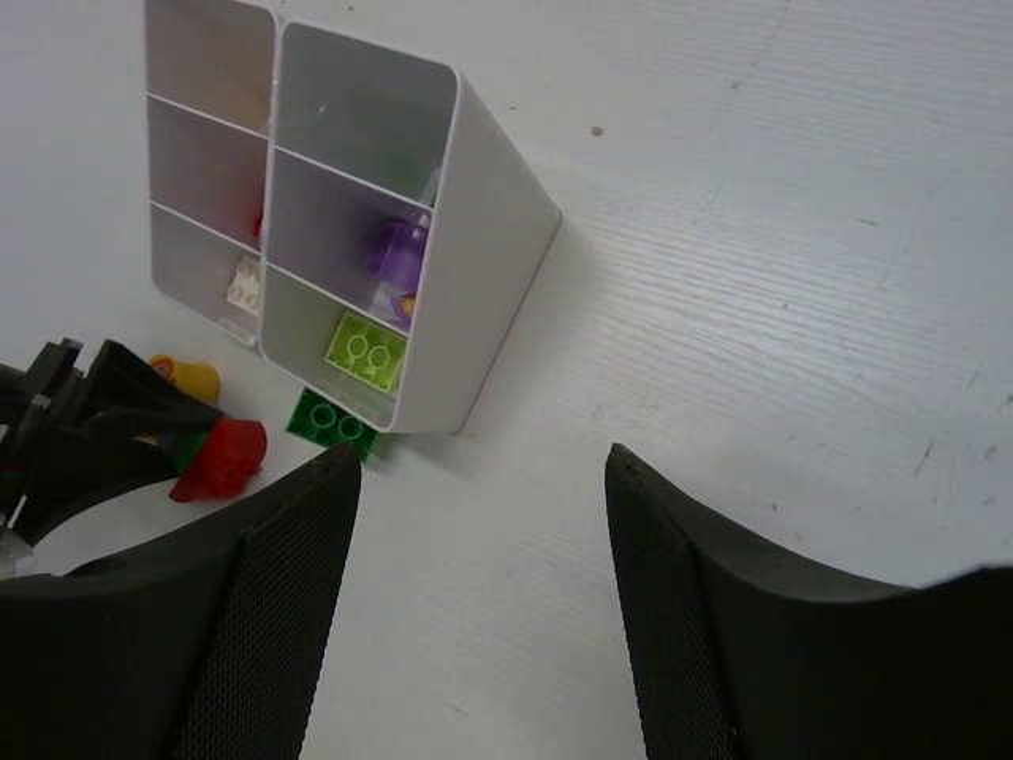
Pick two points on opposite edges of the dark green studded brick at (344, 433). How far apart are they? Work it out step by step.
Real size ≈ 4.8 cm
Opposite edges: (295, 409), (373, 448)
Size in the image = √((373 - 295)² + (448 - 409)²) = 87 px
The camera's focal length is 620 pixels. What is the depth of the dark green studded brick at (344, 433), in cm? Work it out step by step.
Distance from the camera = focal length · real size / size in the image = 620 · 4.8 / 87 = 34.2 cm
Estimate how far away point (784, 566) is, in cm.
7.9
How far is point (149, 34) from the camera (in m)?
0.30
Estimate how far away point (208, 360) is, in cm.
43.3
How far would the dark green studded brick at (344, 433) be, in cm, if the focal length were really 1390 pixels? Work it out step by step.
Distance from the camera = focal length · real size / size in the image = 1390 · 4.8 / 87 = 76.7 cm
